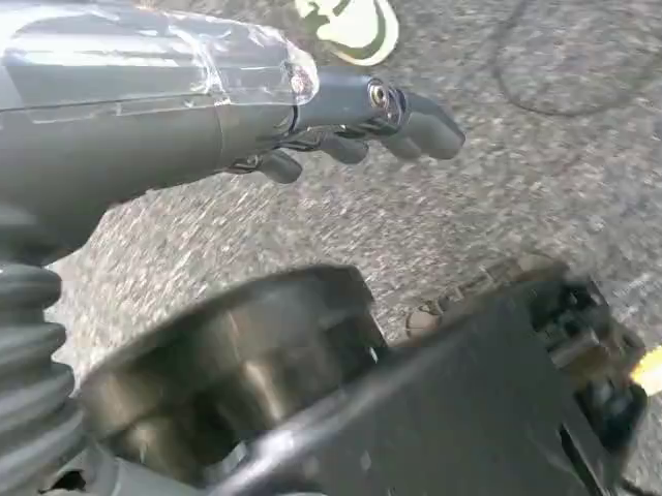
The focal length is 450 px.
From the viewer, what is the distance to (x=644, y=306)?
44.3 centimetres

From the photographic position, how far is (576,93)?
46.8 centimetres

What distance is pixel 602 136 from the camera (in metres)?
0.458

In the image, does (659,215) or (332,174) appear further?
(332,174)

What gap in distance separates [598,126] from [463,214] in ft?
0.570

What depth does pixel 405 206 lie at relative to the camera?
1.851ft

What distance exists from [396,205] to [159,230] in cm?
40.8

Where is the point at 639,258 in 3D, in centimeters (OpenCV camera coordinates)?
(33.0, 1.1, 44.4)

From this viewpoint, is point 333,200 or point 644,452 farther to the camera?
point 333,200

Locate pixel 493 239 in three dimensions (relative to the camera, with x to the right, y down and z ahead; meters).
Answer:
(0.194, -0.010, 0.515)

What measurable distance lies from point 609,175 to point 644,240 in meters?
0.079

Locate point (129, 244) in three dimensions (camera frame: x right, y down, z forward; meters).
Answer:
(-0.338, -0.006, 0.788)

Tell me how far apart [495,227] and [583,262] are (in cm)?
10.4

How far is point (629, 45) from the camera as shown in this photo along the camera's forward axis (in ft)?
1.454

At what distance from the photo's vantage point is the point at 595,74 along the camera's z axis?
0.459 meters

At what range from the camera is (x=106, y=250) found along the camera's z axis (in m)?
0.814

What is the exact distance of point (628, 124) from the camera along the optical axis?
1.462 feet

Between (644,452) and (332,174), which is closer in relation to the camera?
(644,452)

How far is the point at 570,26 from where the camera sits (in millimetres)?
470

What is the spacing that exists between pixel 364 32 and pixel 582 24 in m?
0.261

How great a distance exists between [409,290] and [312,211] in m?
0.174
